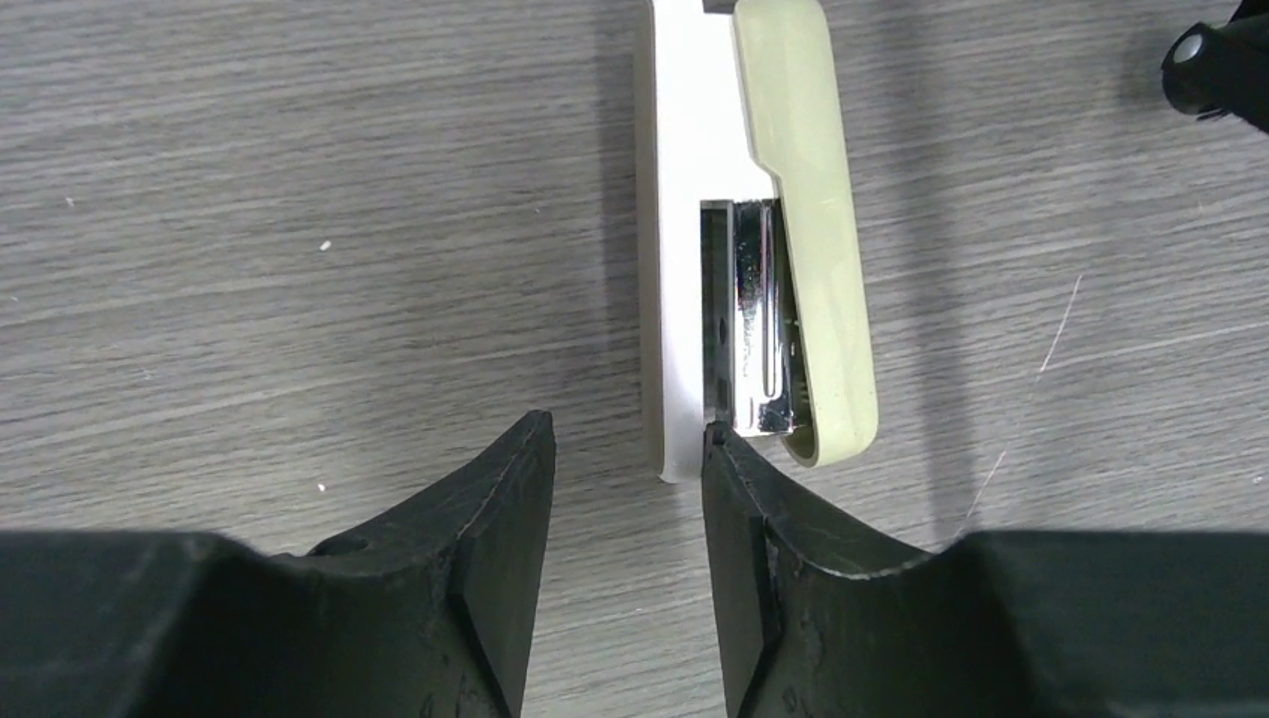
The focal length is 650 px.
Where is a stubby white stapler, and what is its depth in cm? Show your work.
Location: (751, 272)
Endpoints: (639, 243), (855, 220)
Size in pixels = sqrt((855 - 639)**2 + (243 - 220)**2) = 217 px
Physical size ~ 4.6 cm
Depth = focal length * physical size / size in pixels = 650 * 4.6 / 217 = 13.8 cm
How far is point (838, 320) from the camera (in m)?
0.139
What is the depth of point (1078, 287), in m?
0.177
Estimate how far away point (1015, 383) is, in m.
0.178
